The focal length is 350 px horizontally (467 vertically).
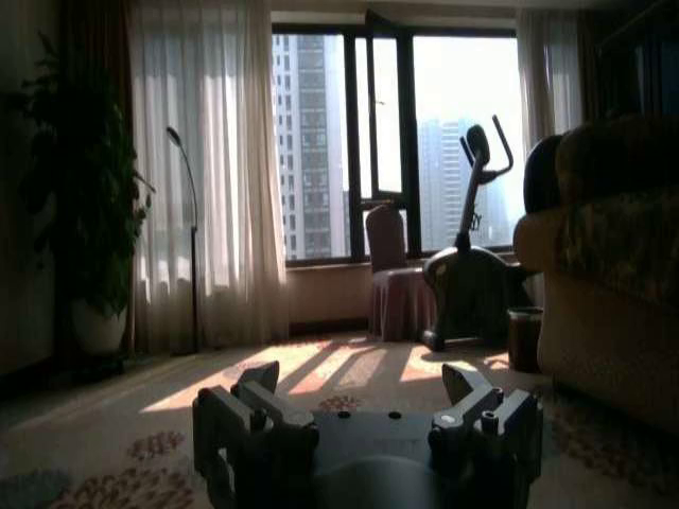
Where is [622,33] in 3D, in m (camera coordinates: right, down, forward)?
(2.482, -1.504, 3.075)

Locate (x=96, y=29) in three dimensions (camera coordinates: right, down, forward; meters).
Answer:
(-2.014, -1.385, 2.768)

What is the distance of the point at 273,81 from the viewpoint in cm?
312.6

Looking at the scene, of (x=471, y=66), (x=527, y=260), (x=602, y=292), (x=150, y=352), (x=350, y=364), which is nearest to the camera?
(x=602, y=292)

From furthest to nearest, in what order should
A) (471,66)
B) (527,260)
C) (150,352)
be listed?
(471,66), (150,352), (527,260)

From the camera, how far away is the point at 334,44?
3.391m

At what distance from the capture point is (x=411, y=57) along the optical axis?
3497 mm

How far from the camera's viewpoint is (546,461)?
109.1 cm

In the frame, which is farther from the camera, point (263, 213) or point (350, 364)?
point (263, 213)

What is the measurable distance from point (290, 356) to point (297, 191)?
1288mm

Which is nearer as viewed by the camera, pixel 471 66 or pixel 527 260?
pixel 527 260

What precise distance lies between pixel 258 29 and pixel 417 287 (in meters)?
2.226

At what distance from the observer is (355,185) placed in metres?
3.359

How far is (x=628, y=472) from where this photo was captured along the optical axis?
1.027 m

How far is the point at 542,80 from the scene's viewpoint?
3.448 m

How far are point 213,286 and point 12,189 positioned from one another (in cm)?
136.2

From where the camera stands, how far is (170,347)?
2.878 meters

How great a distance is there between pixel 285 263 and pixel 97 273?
144.5 cm

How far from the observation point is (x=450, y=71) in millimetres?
3557

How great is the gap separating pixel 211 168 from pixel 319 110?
3.597ft

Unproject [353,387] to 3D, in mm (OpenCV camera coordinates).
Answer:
(48, 519, 1834)

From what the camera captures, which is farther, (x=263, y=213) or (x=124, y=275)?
(x=263, y=213)

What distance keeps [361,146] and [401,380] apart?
200.6 cm
